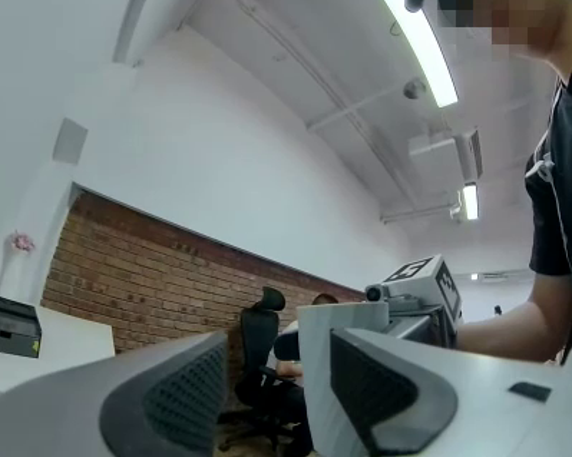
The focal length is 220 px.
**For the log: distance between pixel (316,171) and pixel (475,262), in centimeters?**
374.0

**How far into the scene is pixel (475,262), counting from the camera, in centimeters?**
339.9

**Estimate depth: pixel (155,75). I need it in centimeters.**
114.3

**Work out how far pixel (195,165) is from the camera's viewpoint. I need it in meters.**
1.330

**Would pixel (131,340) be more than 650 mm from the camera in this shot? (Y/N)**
Y

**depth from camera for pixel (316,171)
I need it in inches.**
90.2

